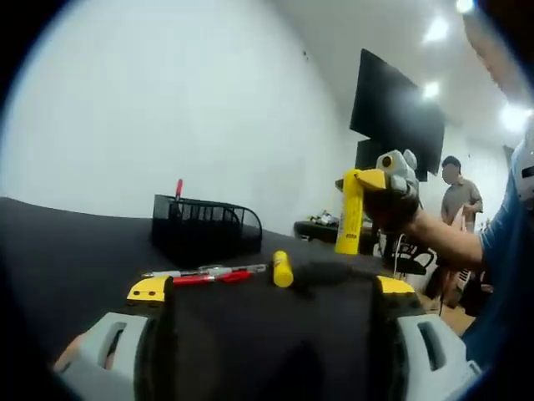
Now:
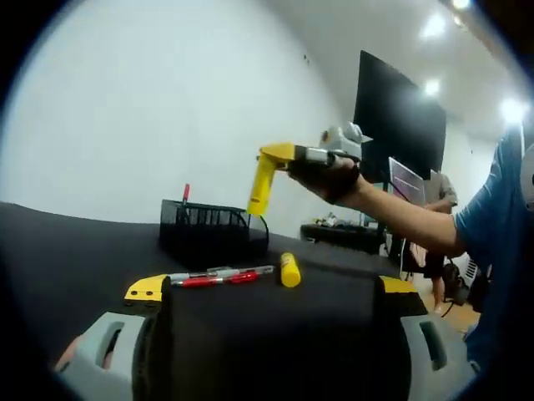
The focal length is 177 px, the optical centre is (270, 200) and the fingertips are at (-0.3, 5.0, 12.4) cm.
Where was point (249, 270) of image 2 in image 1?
[241, 268]
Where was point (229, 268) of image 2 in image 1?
[221, 266]
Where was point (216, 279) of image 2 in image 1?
[208, 277]
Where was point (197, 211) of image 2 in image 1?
[190, 207]
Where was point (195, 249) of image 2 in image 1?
[187, 245]
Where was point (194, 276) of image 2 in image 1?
[186, 274]
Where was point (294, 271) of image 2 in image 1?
[286, 271]
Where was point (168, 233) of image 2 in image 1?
[161, 228]
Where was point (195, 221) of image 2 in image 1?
[188, 217]
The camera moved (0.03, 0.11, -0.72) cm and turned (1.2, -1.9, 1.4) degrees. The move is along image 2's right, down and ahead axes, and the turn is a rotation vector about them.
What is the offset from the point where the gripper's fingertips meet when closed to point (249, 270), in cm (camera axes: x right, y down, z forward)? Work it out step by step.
In image 1: (241, 268)
Lens distortion: small
With the camera's turn undone = (241, 268) rotated by (-1.2, 1.9, -1.4) degrees = (248, 273)
Parallax in y = 273 - 270 = 3 px, too small to triangulate
Estimated depth ≈ 27.1 cm
Right of the camera ≈ -3.4 cm
Down from the camera ≈ 11.4 cm
Offset = (right, down, depth) - fingertips = (-3.4, 11.4, 27.1) - (-0.3, 5.0, 12.4) = (-3.1, 6.4, 14.7) cm
Between the fingers? no
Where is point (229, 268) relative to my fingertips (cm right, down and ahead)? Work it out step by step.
In image 1: (221, 266)
Lens distortion: small
With the camera's turn undone = (221, 266) rotated by (-1.2, 1.9, -1.4) degrees = (229, 271)
Parallax in y = 271 - 268 = 3 px, too small to triangulate
Estimated depth ≈ 25.7 cm
Right of the camera ≈ -6.4 cm
Down from the camera ≈ 10.7 cm
Offset = (right, down, depth) - fingertips = (-6.4, 10.7, 25.7) - (-0.3, 5.0, 12.4) = (-6.1, 5.7, 13.3) cm
Between the fingers? no
